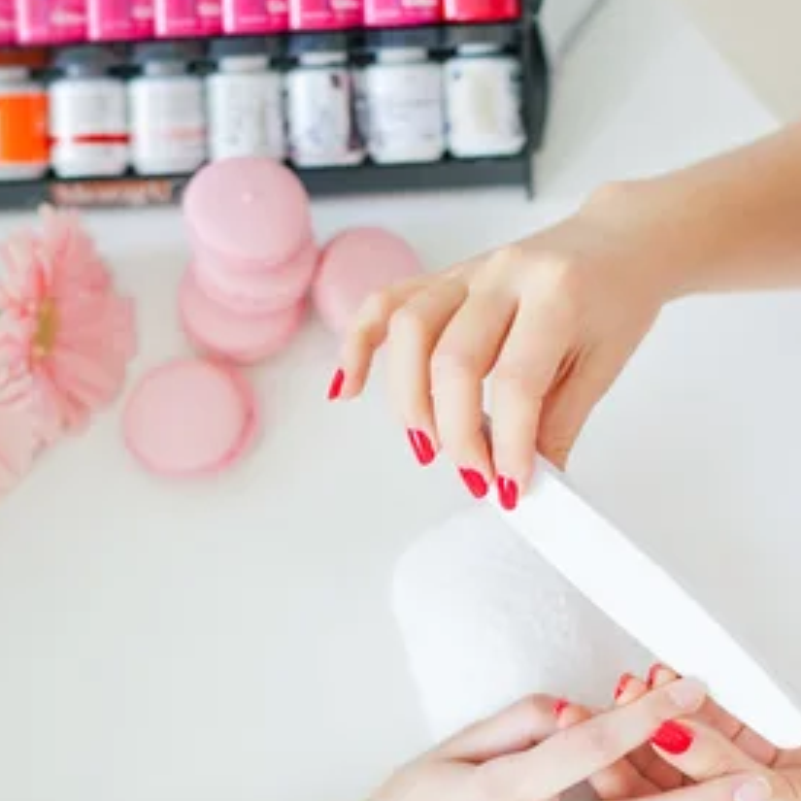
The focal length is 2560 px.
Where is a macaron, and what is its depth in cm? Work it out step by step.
Position in the image: (190, 417)
Edge pixels: (123, 432), (254, 403)
Apparent size = √((254 − 123)² + (432 − 403)²) = 134 px
Real size ≈ 5.8 cm
Depth = focal length × real size ÷ apparent size = 2560 × 5.8 ÷ 134 = 110.8 cm
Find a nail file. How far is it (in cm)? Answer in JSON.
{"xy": [650, 604], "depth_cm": 93.2}
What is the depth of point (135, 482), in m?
1.122
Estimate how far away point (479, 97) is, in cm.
111.4
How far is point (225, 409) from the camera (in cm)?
111.2
